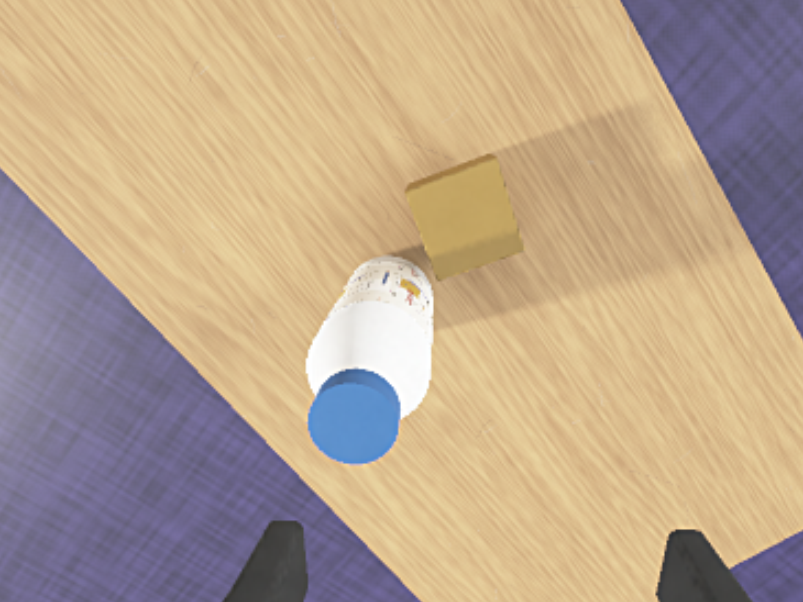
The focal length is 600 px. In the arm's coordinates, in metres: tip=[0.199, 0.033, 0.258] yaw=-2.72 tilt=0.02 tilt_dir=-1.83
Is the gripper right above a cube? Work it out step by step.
Cube: pixel (465, 216)
Going straight down, the gripper lands at: (457, 304)
Error right in the image ~ 0.001 m
Error up in the image ~ 0.054 m
Image right, in the arm's axes = (cos(yaw), sin(yaw)) = (cos(-2.72), sin(-2.72)) = (-0.912, -0.409)
Image up, in the arm's axes = (-sin(yaw), cos(yaw)) = (0.409, -0.912)
Move = error right * image right + error up * image up = 0.001 * (-0.912, -0.409) + 0.054 * (0.409, -0.912) = (0.021, -0.050) m
Goal = tip + move = (0.199, 0.033) + (0.021, -0.050) = (0.220, -0.017) m
Length of the move = sqrt(0.021**2 + (-0.050)**2) = 0.054 m
Lined up (within 0.02 m)? 0.054 >= 0.02, so no
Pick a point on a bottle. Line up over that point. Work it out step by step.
Bottle: pixel (370, 359)
Going straight down, the gripper lands at: (457, 304)
Error right in the image ~ -0.034 m
Error up in the image ~ 0.016 m (measured in the arm's xy plane; from this camera angle, the point appears below the landing spot)
Image right, in the arm's axes = (cos(yaw), sin(yaw)) = (cos(-2.72), sin(-2.72)) = (-0.912, -0.409)
Image up, in the arm's axes = (-sin(yaw), cos(yaw)) = (0.409, -0.912)
Move = error right * image right + error up * image up = -0.034 * (-0.912, -0.409) + 0.016 * (0.409, -0.912) = (0.038, -0.001) m
Goal = tip + move = (0.199, 0.033) + (0.038, -0.001) = (0.237, 0.032) m
Length of the move = sqrt(0.038**2 + (-0.001)**2) = 0.038 m
Lined up before moving (within 0.02 m)? 0.038 >= 0.02, so no
